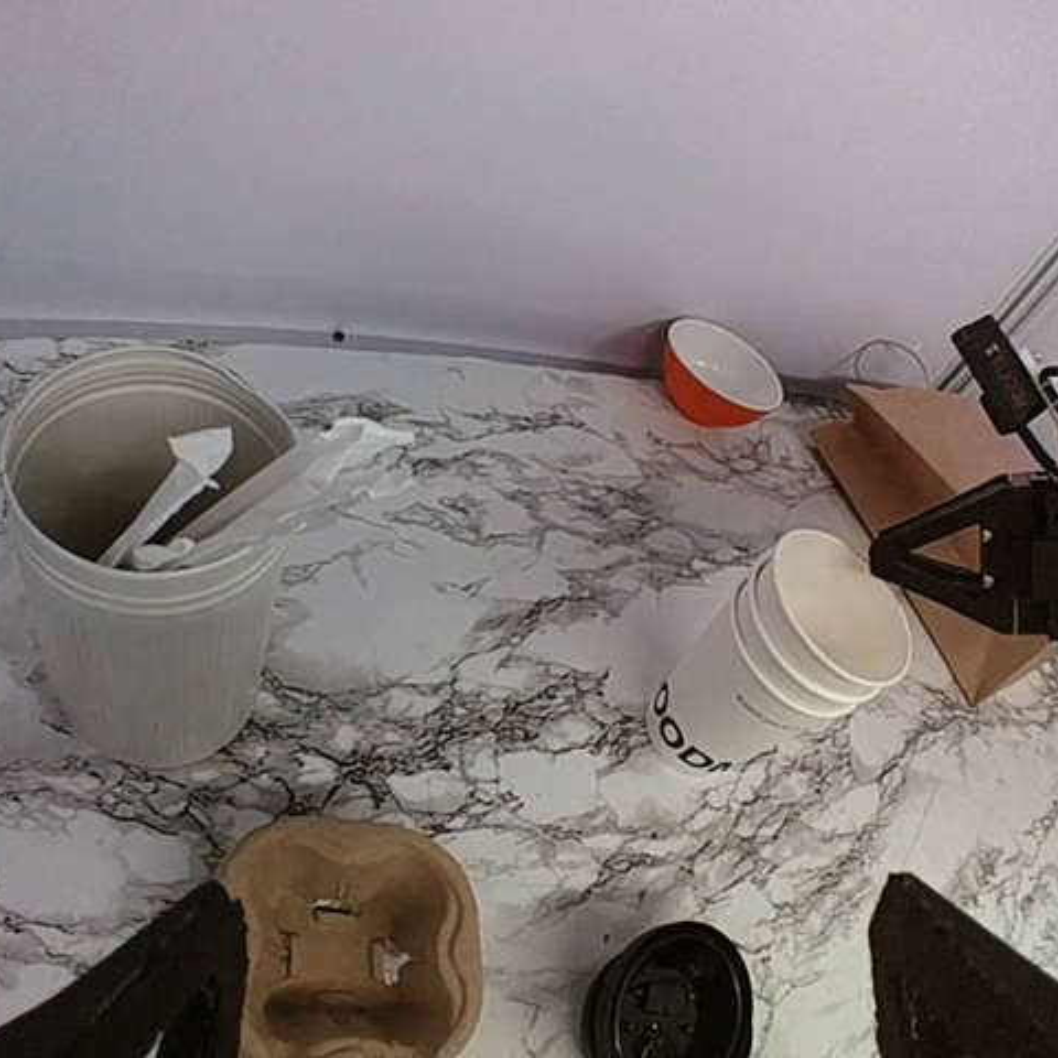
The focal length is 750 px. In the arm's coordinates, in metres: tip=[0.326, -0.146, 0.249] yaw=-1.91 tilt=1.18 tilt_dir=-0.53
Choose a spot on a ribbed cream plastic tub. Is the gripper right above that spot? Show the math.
Ribbed cream plastic tub: pixel (155, 655)
Going straight down, the gripper lands at: (331, 1015)
Error right in the picture ≈ -0.087 m
Error up in the picture ≈ 0.100 m
Picture right, in the arm's axes = (cos(yaw), sin(yaw)) = (cos(-1.91), sin(-1.91)) = (-0.333, -0.943)
Picture up, in the arm's axes = (-sin(yaw), cos(yaw)) = (0.943, -0.333)
Move = error right × picture right + error up × picture up = -0.087 × (-0.333, -0.943) + 0.100 × (0.943, -0.333) = (0.123, 0.049) m
New position = tip + move = (0.326, -0.146) + (0.123, 0.049) = (0.449, -0.097) m
Distance to move = √(0.123² + 0.049²) = 0.132 m
Lined up (within 0.02 m)? 0.132 ≥ 0.02, so no
